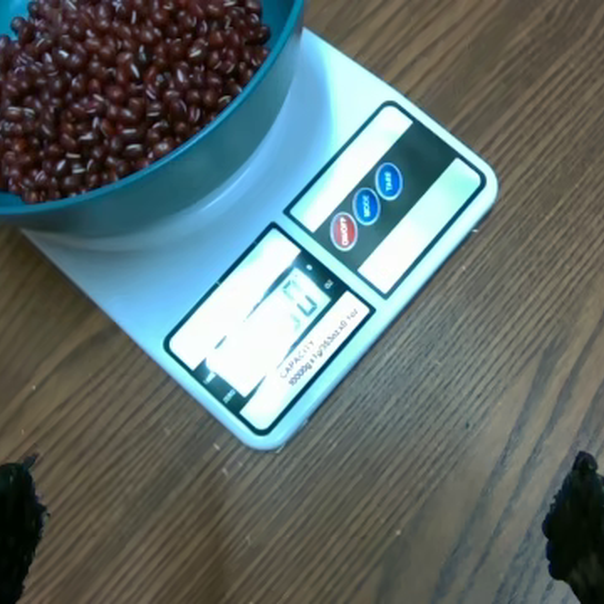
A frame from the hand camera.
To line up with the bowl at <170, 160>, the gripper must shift left.
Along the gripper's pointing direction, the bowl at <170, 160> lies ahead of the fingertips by 7.6 cm.
